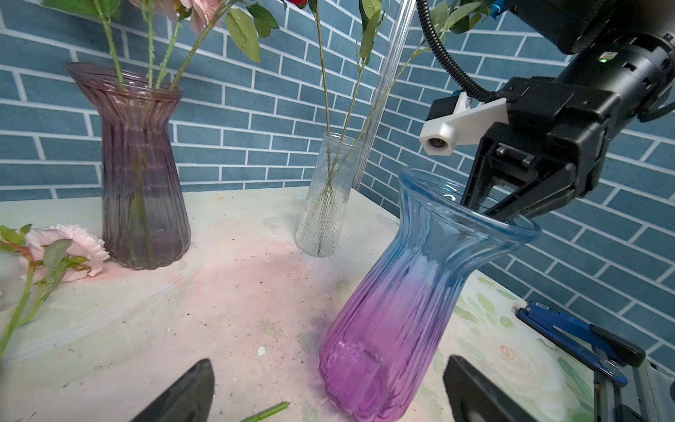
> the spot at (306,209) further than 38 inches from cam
no
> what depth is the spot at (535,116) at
approximately 6.2 inches
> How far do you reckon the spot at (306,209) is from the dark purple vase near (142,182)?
approximately 9.7 inches
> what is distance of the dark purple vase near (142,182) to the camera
approximately 11.4 inches
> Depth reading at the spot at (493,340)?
approximately 15.6 inches
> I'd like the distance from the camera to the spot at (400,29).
approximately 27.4 inches
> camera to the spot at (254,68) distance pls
approximately 20.6 inches
